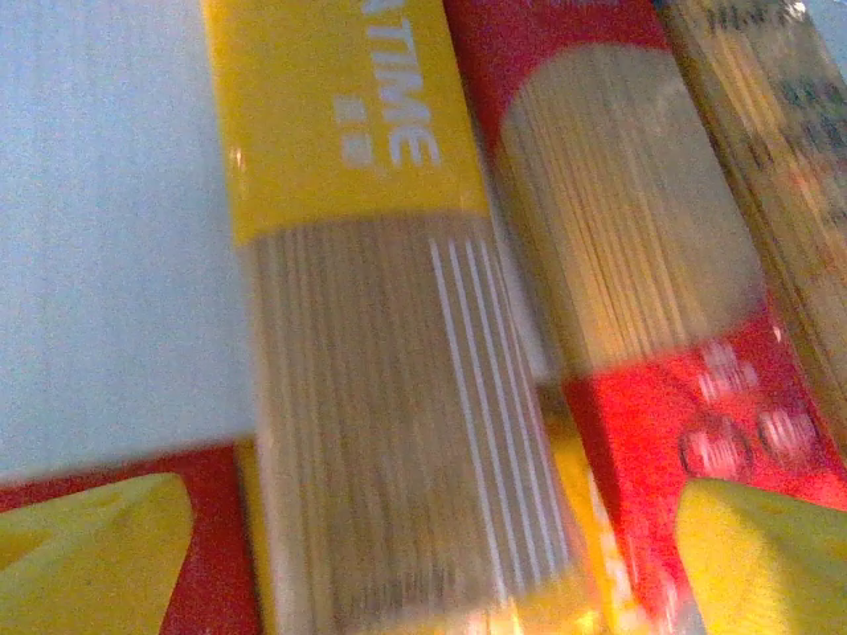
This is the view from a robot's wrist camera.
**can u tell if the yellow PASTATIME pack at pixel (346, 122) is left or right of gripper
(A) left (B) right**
A

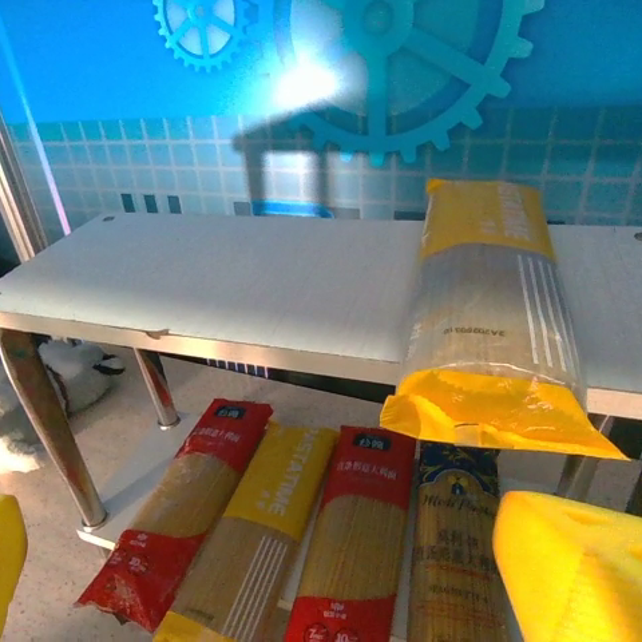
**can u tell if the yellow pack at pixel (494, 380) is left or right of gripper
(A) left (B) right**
B

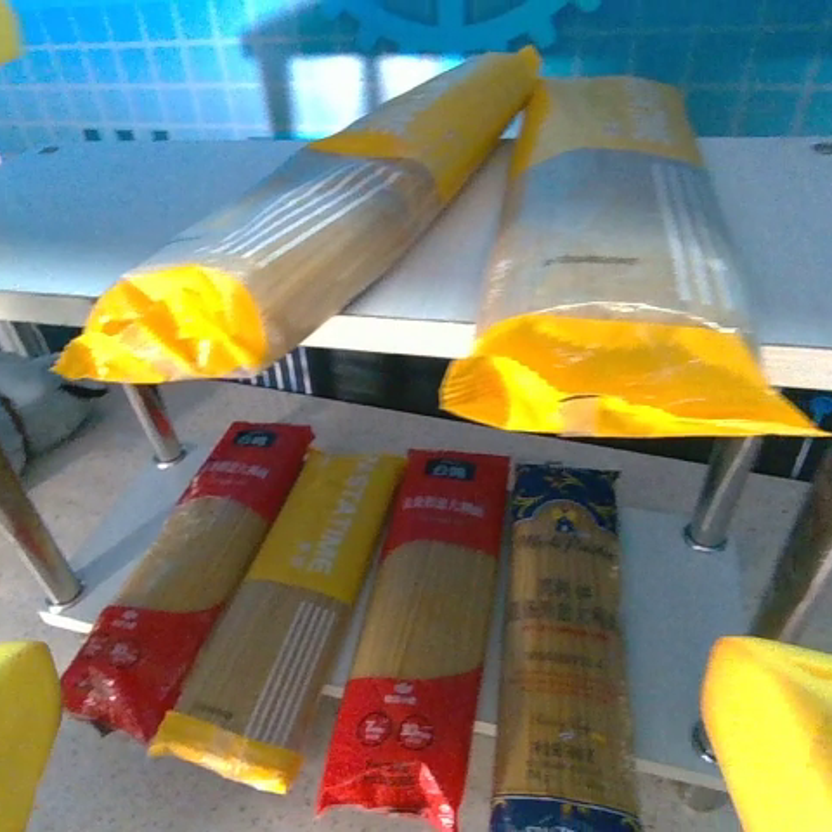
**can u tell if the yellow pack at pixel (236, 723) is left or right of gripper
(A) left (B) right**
A

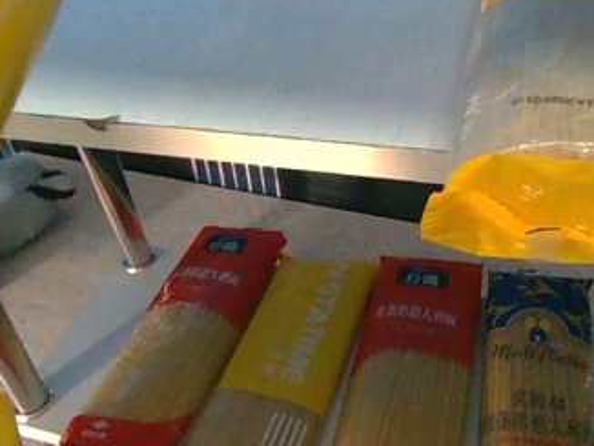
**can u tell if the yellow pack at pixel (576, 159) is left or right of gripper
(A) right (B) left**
A

